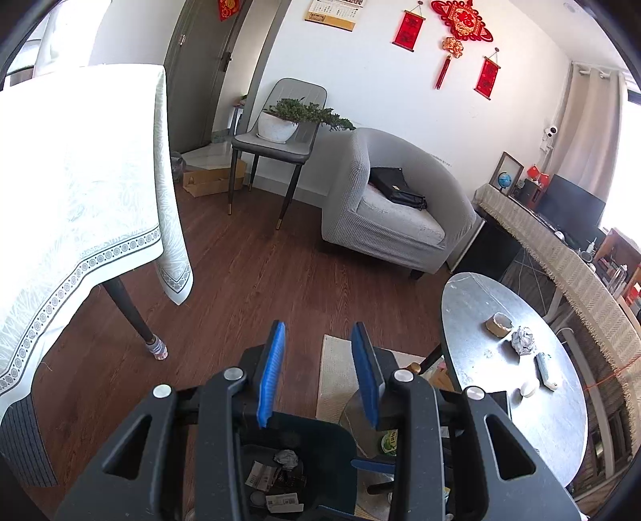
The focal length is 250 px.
camera-to-grey armchair at x=393, y=209 distance ... 1088 mm
the round grey table at x=473, y=305 depth estimate ... 352 mm
nearest to cam (the spot at x=512, y=356|the spot at x=412, y=337) ... the spot at x=512, y=356
the plant at x=294, y=110 camera distance ... 1010 mm
the spot at x=251, y=404 distance from viewpoint ... 66 mm
the plant at x=294, y=110 / the round grey table at x=473, y=305 distance ... 1112 mm
the crumpled paper ball at x=523, y=341 or the spot at x=437, y=161 in front ... the crumpled paper ball at x=523, y=341
